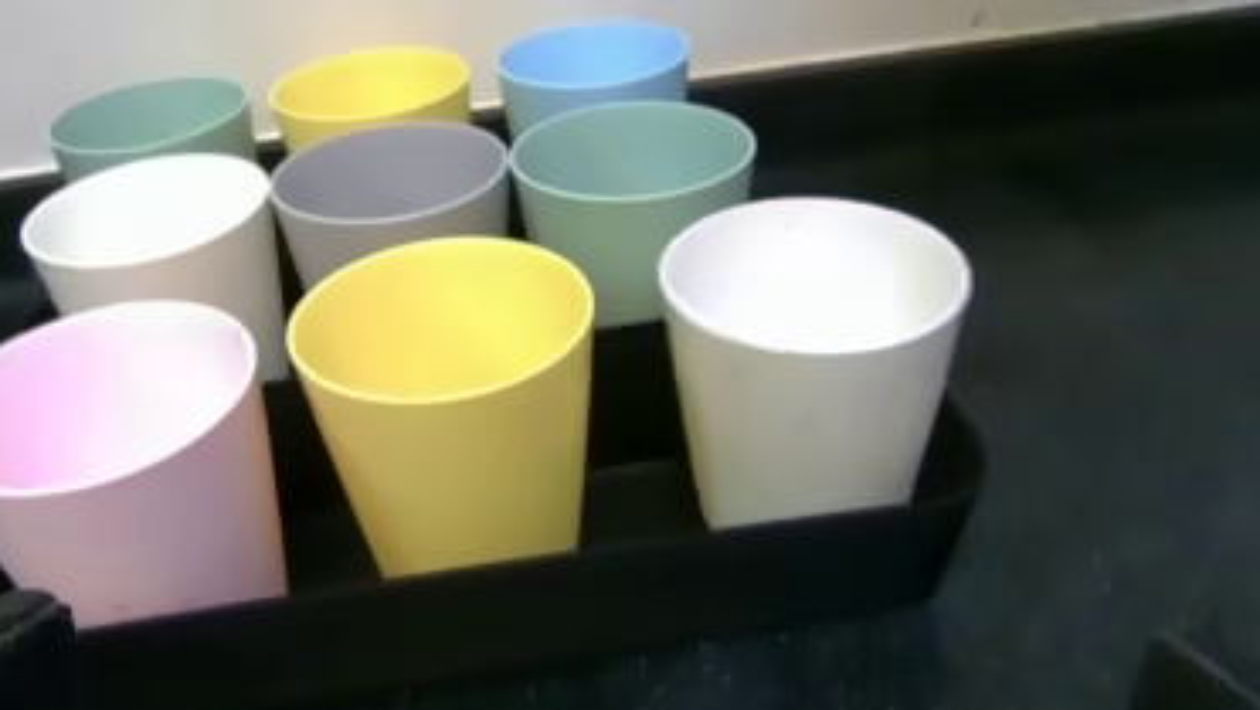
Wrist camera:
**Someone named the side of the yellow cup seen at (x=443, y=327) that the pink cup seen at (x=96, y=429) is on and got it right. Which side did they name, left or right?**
left

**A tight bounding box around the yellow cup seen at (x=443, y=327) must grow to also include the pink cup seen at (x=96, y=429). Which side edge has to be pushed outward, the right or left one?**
left

